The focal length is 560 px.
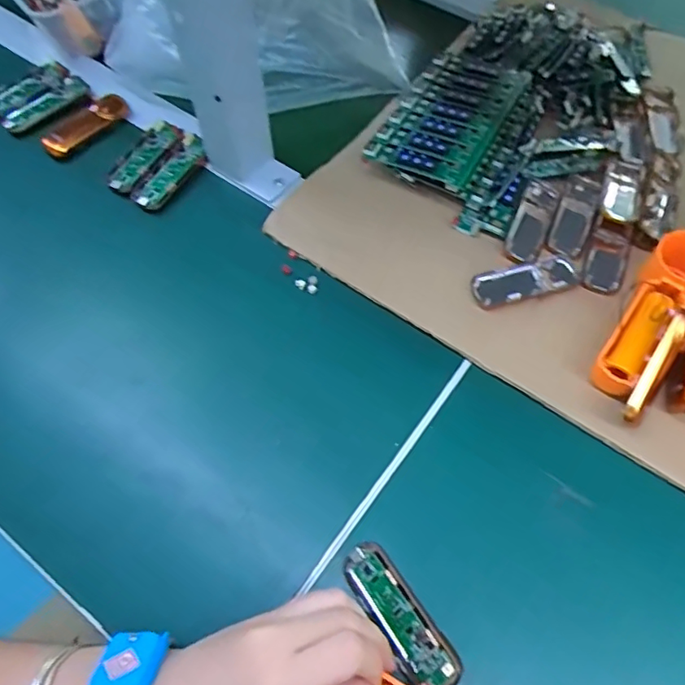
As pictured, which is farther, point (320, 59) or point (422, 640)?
point (320, 59)

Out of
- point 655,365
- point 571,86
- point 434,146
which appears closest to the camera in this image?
point 655,365

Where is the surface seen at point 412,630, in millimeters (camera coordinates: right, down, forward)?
(38, 155, 303)

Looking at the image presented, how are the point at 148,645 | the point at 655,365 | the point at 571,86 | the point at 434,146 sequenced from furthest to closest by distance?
the point at 571,86
the point at 434,146
the point at 655,365
the point at 148,645

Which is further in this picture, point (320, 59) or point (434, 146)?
point (320, 59)

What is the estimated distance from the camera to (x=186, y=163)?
47.0cm

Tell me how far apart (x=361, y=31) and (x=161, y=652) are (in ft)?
1.733

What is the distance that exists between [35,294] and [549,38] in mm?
631

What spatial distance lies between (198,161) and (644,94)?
0.408 m

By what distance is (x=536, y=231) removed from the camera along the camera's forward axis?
0.436m

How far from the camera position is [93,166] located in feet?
1.580

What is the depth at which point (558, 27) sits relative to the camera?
53.4 centimetres

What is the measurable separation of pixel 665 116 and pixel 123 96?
48.7 centimetres

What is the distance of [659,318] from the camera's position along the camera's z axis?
358 millimetres

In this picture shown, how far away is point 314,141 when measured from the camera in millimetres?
520

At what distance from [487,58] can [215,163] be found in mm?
282

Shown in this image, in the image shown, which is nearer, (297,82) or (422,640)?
(422,640)

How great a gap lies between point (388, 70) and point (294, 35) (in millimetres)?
95

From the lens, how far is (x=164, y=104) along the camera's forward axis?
1.789 ft

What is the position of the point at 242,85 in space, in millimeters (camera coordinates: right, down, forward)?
(-74, -190, 415)

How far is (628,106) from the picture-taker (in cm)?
50.0

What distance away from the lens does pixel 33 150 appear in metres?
0.500

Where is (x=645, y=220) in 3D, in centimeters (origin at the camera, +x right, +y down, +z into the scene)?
(23.2, -9.3, 43.0)
